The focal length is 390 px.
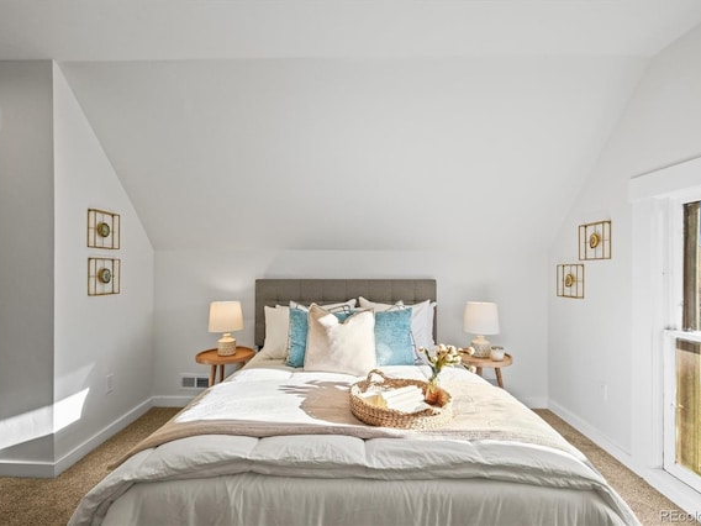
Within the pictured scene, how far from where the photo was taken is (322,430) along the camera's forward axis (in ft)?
5.38

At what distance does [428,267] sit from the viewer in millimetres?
3684

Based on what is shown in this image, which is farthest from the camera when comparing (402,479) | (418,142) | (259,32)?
(418,142)

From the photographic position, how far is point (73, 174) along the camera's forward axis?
8.51ft

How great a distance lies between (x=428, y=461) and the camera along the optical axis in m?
1.45

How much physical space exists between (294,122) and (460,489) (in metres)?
2.39

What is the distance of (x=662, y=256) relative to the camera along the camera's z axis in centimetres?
243

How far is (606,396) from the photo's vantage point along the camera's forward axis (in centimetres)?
284

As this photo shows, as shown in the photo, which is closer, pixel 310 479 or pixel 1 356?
pixel 310 479

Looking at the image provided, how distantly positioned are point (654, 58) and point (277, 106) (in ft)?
7.76

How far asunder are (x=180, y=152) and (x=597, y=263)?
323cm

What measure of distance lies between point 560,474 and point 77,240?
9.80ft

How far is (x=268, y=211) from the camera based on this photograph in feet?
11.0

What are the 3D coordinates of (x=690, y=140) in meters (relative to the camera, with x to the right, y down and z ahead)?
(1.83, -0.66, 2.15)

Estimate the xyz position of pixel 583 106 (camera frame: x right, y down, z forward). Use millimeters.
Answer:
(1562, -1050, 2678)

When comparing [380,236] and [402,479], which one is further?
[380,236]

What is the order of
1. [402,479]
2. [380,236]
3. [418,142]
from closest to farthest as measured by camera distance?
[402,479], [418,142], [380,236]

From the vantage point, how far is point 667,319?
2.44 m

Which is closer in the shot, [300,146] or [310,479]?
[310,479]

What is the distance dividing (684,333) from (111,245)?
3875 millimetres

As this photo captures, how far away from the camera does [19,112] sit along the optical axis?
2.42 metres

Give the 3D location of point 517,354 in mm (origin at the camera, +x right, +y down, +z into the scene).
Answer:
(1554, 856, 3700)

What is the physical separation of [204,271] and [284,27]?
7.48ft
